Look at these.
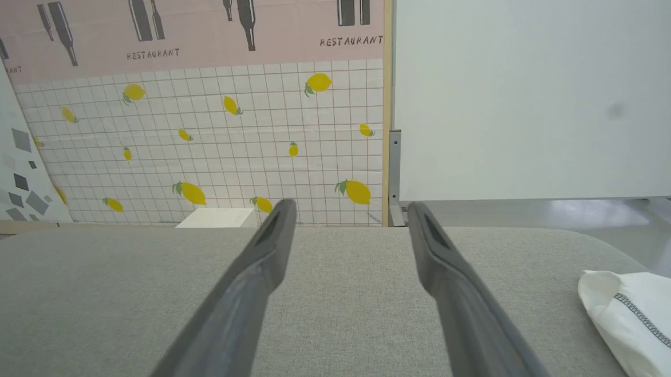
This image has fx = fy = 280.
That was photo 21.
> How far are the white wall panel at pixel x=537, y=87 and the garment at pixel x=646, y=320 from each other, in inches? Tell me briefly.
Around 34.9 inches, point to point.
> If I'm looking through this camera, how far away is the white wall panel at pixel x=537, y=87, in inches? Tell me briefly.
34.5 inches.
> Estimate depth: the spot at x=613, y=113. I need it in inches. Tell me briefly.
Estimated at 34.7 inches.
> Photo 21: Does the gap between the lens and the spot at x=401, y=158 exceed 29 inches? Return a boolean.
true
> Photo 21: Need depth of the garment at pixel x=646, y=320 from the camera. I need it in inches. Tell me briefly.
Roughly 8.4 inches from the viewpoint.
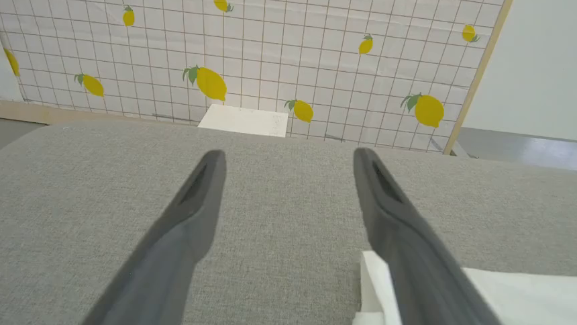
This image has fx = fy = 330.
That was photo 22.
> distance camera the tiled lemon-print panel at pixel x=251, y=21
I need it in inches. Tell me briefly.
Roughly 30.6 inches from the viewpoint.
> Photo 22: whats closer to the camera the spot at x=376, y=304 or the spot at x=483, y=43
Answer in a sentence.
That would be the spot at x=376, y=304.
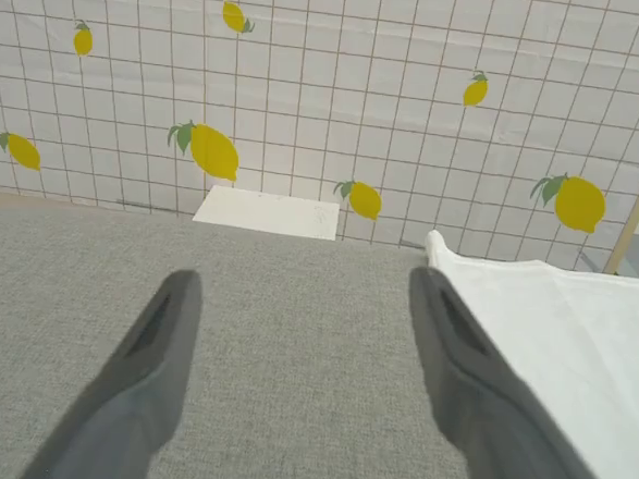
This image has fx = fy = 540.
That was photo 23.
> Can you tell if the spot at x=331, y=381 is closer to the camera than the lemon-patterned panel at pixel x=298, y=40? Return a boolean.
true
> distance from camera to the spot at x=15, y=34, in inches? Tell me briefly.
Close to 31.5 inches.
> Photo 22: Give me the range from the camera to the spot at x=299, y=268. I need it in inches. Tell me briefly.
Roughly 9.5 inches.
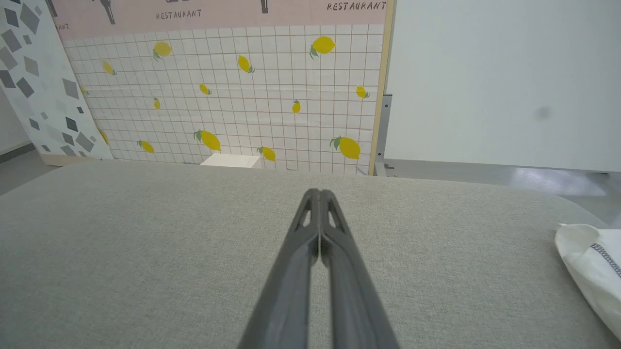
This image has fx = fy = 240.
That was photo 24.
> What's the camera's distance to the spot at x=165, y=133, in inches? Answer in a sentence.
Its depth is about 41.3 inches.
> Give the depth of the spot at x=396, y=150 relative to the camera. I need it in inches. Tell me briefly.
Depth: 41.6 inches.
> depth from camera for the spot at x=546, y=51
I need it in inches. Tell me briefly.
Somewhere near 30.2 inches.
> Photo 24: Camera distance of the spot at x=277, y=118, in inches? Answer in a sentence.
That's 36.1 inches.
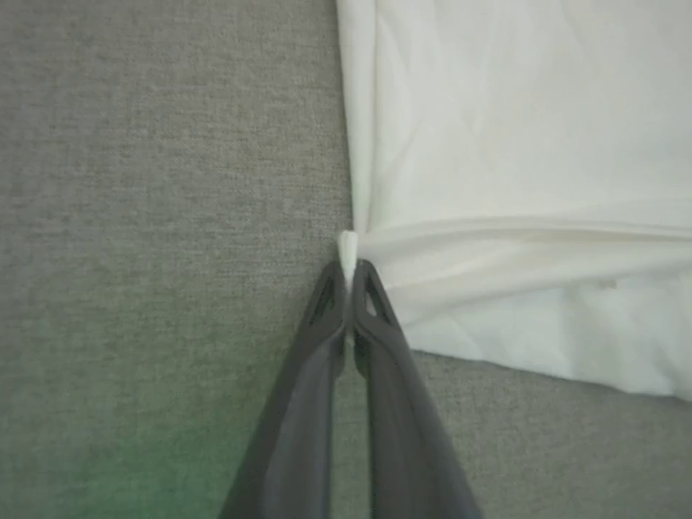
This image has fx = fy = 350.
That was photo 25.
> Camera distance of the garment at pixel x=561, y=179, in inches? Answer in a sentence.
It's roughly 5.8 inches from the lens.
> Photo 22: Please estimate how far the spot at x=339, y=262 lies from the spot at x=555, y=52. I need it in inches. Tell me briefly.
roughly 41.9 inches
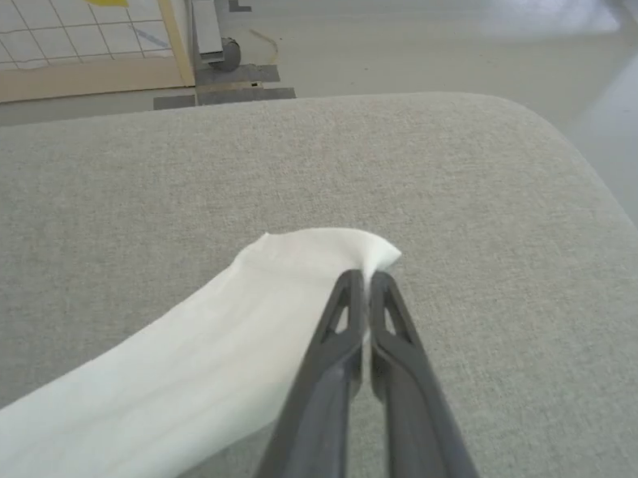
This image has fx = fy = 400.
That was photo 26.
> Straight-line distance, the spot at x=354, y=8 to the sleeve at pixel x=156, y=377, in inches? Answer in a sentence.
That's roughly 38.5 inches.
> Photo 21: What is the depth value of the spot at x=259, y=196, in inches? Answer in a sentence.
The depth is 39.0 inches.
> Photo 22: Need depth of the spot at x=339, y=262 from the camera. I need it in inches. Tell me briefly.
Looks like 9.8 inches.
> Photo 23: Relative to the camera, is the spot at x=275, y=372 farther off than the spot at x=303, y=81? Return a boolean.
false
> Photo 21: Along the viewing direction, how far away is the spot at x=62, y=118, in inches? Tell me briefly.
Around 37.4 inches.
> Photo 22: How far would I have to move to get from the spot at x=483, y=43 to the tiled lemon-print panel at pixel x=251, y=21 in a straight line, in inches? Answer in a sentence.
I get 22.0 inches.
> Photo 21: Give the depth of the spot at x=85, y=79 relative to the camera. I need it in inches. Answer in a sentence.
It's about 34.8 inches away.
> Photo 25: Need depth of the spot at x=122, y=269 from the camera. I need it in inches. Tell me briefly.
Depth: 4.0 inches.
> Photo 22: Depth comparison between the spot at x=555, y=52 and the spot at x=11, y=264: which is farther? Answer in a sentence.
That's the spot at x=555, y=52.
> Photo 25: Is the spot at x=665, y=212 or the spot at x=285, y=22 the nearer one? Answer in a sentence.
The spot at x=285, y=22 is nearer.
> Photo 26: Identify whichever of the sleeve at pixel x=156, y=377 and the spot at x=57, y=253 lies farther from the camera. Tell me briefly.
Probably the spot at x=57, y=253.
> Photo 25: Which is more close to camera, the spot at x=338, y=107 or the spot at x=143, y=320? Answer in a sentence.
The spot at x=143, y=320 is closest.
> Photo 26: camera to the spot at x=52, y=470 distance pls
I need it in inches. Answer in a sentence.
Its depth is about 5.7 inches.
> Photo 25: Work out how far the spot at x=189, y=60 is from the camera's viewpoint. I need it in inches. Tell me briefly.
Looks like 4.5 inches.
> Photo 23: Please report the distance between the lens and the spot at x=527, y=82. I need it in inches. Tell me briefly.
30.9 inches, roughly.
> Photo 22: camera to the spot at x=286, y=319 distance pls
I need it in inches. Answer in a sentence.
I'd say 8.3 inches.
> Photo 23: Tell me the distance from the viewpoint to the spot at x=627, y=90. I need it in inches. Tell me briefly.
Looks like 30.7 inches.
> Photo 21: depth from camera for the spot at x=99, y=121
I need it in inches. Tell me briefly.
37.0 inches, roughly.
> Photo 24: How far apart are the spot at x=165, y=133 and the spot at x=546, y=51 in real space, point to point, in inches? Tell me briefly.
Around 58.4 inches.
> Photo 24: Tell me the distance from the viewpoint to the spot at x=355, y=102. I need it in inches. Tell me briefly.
Estimated at 32.7 inches.
